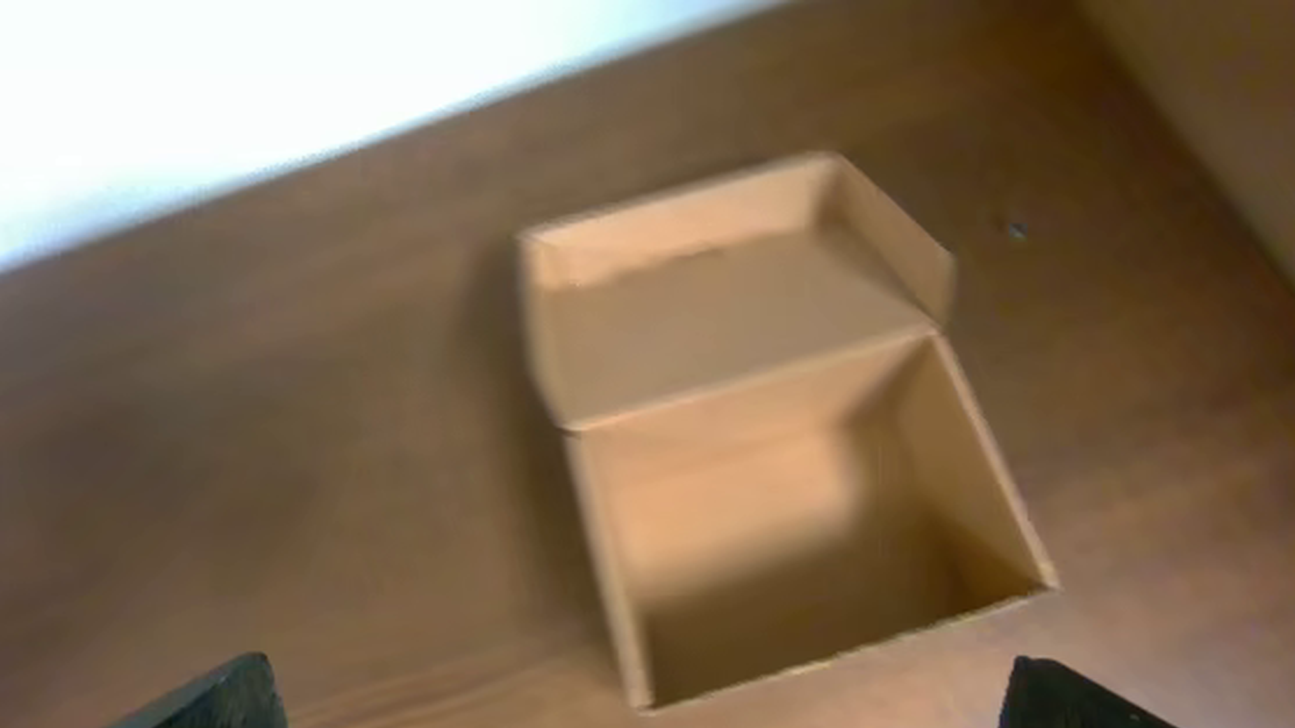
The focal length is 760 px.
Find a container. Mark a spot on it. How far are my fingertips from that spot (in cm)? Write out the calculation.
Where the fingertips would meet: at (647, 693), depth ≈ 9.5 cm
Container: at (796, 503), depth ≈ 44.7 cm
Forward = object depth − fingertip depth = 44.7 − 9.5 = 35.2 cm
Right of the fingertips ≈ 8.7 cm
Down from the fingertips ≈ 1.7 cm
Distance = √(forward² + right² + down²) = √(35.2² + 8.7² + 1.7²) = 36.3 cm
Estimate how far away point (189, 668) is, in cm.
44.2
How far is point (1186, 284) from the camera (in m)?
0.47
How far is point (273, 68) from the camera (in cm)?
49.7
